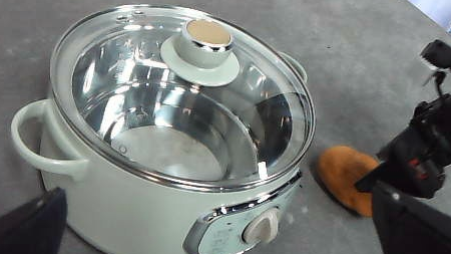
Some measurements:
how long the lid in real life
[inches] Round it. 9 inches.
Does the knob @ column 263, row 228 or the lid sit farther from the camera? The lid.
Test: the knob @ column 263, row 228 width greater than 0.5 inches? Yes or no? Yes.
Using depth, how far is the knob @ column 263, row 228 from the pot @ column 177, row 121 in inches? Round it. 8 inches.
